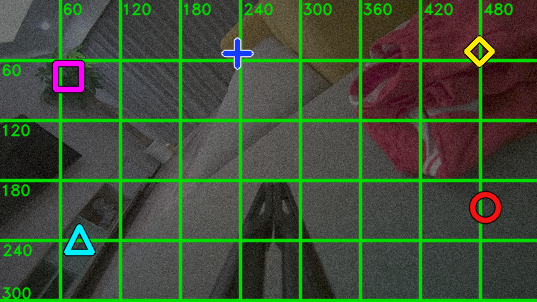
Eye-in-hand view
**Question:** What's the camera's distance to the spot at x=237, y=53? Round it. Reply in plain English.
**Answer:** 2.8 m or so.

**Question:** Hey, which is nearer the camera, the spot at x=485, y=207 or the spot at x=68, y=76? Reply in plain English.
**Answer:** Should be the spot at x=485, y=207.

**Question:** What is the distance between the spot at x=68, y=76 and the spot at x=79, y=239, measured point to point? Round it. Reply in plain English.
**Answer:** approx 2.2 m

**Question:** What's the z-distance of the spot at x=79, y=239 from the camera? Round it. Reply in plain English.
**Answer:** Maybe 1.9 m.

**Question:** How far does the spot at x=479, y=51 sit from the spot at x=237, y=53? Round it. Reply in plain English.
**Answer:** About 2.9 m.

